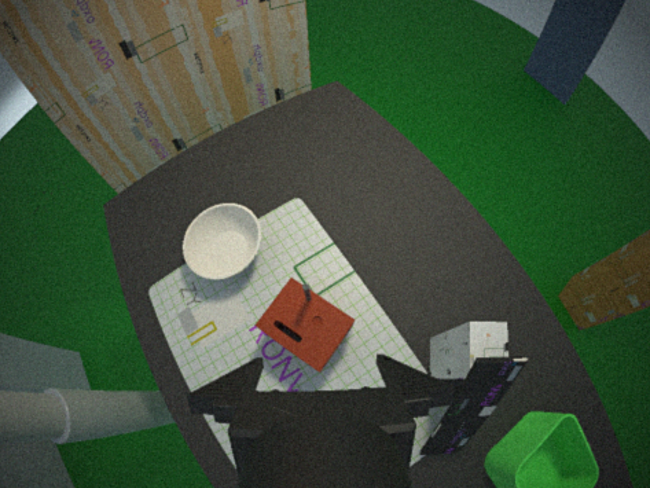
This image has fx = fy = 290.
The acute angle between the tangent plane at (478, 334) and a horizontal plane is 0°.
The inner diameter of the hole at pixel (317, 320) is 1.0 centimeters.
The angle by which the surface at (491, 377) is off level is 51°.
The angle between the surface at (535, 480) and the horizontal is 0°.
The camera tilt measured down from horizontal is 65°.
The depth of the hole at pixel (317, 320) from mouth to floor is 0.4 centimeters.
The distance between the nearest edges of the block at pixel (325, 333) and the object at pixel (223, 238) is 5.6 centimeters.
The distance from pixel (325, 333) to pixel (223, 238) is 19.8 centimeters.
